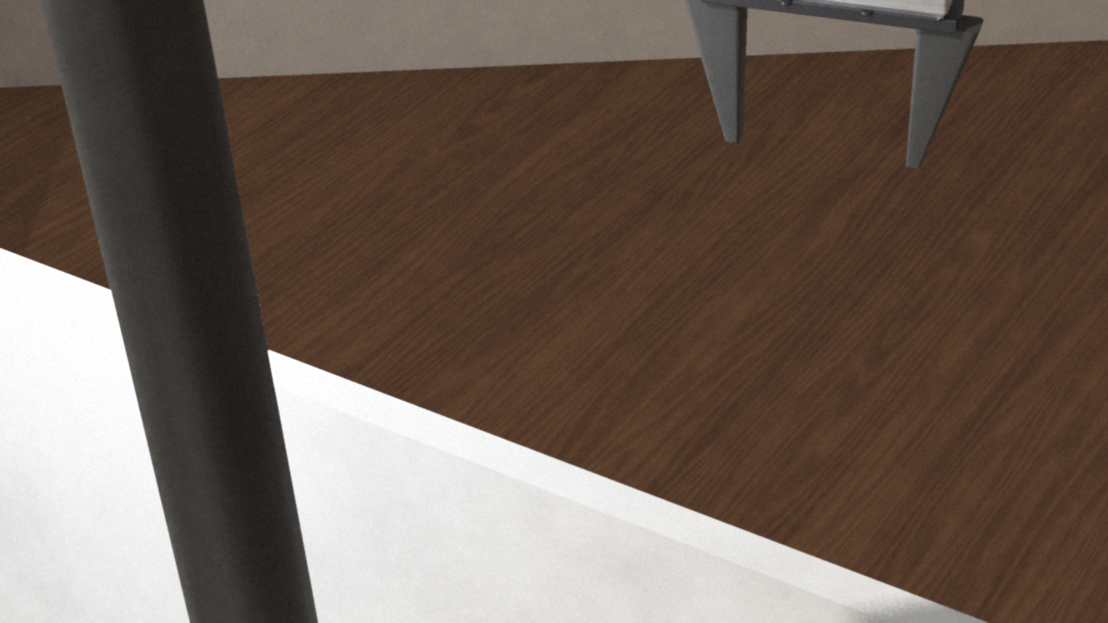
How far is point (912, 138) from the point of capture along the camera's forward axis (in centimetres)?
98.7

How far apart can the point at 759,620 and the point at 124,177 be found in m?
0.379

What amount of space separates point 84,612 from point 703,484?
181.3 cm

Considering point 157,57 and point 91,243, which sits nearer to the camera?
point 157,57

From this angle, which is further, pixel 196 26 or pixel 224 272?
pixel 224 272

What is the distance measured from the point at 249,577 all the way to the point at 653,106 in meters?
3.056

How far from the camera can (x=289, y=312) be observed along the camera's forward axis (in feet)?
10.434

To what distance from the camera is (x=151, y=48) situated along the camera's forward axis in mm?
583

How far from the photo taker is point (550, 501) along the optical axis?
92.3 centimetres

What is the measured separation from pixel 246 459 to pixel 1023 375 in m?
2.542

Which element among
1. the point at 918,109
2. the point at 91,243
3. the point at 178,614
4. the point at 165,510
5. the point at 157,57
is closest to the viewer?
the point at 157,57

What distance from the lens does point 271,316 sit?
317.1 centimetres

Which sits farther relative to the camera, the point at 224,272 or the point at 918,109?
the point at 918,109

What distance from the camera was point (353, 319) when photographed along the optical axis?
10.405 feet

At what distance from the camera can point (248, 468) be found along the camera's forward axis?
681 millimetres

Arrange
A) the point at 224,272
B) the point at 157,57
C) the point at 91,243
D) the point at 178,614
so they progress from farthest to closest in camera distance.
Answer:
the point at 91,243, the point at 178,614, the point at 224,272, the point at 157,57

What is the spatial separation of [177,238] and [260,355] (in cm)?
5.8

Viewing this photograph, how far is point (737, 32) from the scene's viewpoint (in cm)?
98.4

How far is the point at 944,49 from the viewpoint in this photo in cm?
95.8

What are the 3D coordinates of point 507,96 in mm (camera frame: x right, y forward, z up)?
(-75, 3738, 347)

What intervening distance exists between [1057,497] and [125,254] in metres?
2.395

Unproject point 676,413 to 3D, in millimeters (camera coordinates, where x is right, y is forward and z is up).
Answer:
(159, 3013, -132)

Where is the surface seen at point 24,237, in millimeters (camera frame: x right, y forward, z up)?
(-759, 3321, 106)
